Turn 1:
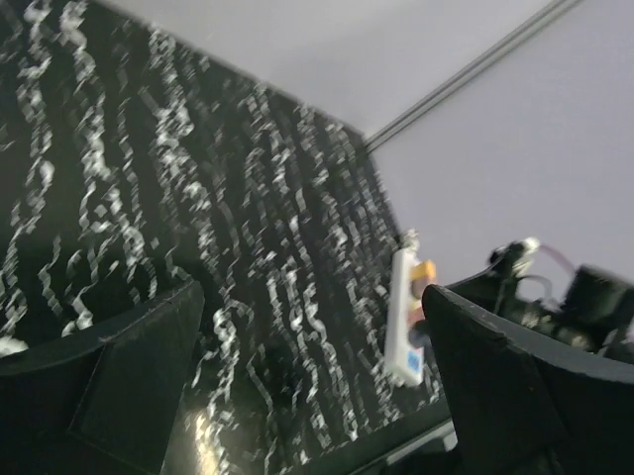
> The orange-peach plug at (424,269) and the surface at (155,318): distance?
~79.4 centimeters.
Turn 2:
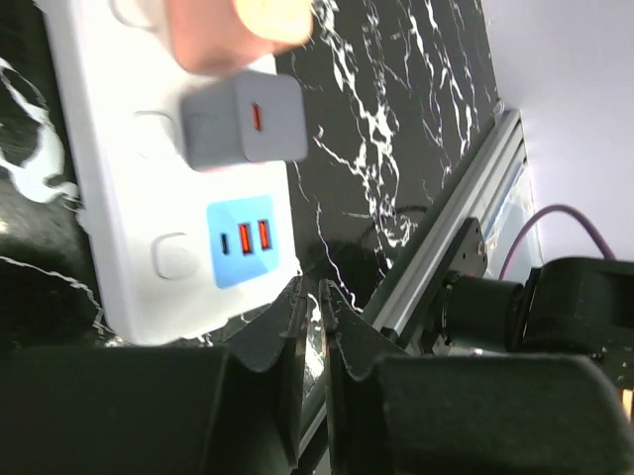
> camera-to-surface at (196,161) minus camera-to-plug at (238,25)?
~3.1 centimeters.
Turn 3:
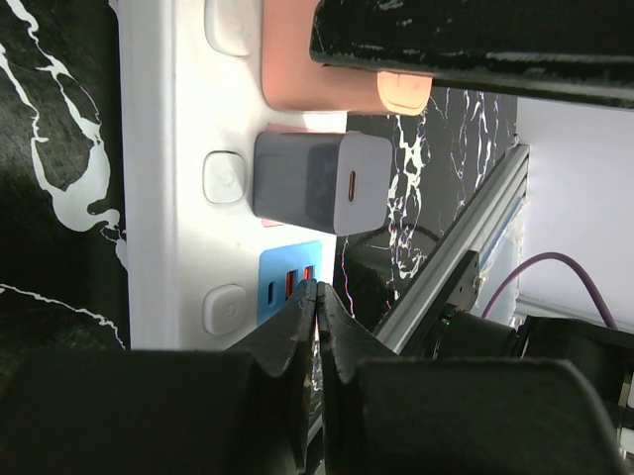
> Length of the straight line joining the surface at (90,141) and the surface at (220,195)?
~4.1 centimeters.
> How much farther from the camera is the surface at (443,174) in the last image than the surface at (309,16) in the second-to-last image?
19.6 centimeters.
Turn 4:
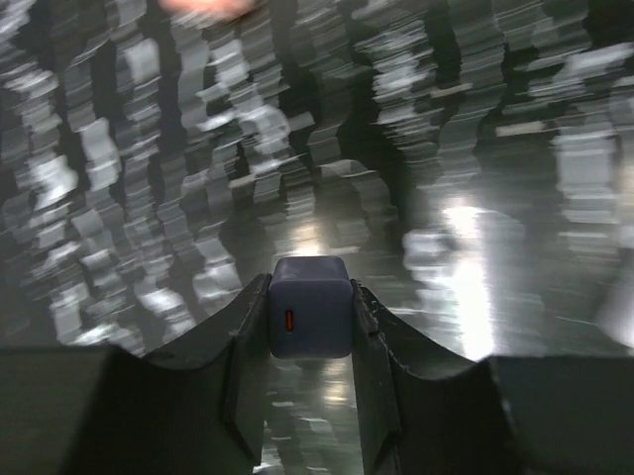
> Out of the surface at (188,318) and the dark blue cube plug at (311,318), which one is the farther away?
The surface at (188,318).
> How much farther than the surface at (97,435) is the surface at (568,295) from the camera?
~21.3 centimeters.
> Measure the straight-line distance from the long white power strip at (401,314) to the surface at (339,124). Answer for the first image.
~51.9 centimeters.
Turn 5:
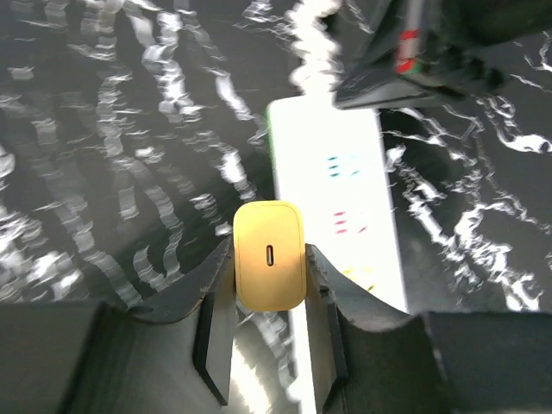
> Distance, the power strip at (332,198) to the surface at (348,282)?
~15.2 centimeters.
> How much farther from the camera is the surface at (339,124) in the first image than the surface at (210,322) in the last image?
91.5 centimeters.
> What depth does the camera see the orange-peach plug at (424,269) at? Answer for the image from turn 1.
~84.7 centimeters.
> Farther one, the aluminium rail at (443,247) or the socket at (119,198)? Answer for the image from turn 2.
The aluminium rail.
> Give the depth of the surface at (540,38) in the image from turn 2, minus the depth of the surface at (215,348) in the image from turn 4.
36.6 centimeters.
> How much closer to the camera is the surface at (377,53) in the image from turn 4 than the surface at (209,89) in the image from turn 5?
4.9 centimeters.
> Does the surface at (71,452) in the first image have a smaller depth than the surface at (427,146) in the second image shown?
Yes.
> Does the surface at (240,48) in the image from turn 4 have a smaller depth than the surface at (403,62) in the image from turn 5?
No.
